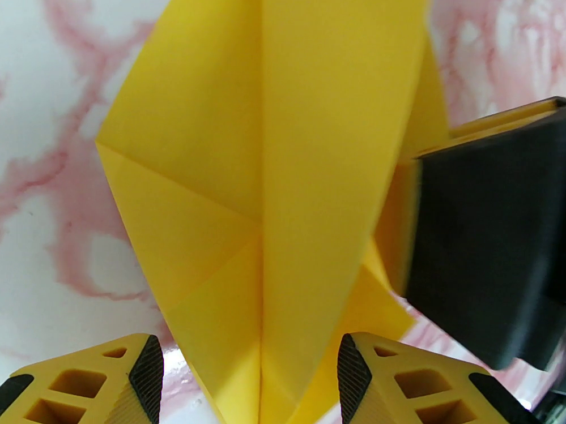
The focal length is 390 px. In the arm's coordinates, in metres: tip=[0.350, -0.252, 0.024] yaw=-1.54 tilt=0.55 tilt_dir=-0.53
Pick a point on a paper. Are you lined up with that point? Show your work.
Paper: pixel (251, 136)
Where the gripper would land: (209, 316)
Gap right in the picture: about 0.013 m
Gap up in the picture: about 0.054 m
Picture right, in the arm's axes = (cos(yaw), sin(yaw)) = (cos(-1.54), sin(-1.54)) = (0.031, -1.000)
Picture up, in the arm's axes = (-sin(yaw), cos(yaw)) = (1.000, 0.031)
Move = gap right * picture right + gap up * picture up = 0.013 * (0.031, -1.000) + 0.054 * (1.000, 0.031) = (0.054, -0.011) m
New position = tip + move = (0.350, -0.252) + (0.054, -0.011) = (0.404, -0.263) m
Distance to move = sqrt(0.054^2 + (-0.011)^2) = 0.055 m
Lined up (within 0.02 m)? 0.055 >= 0.02, so no
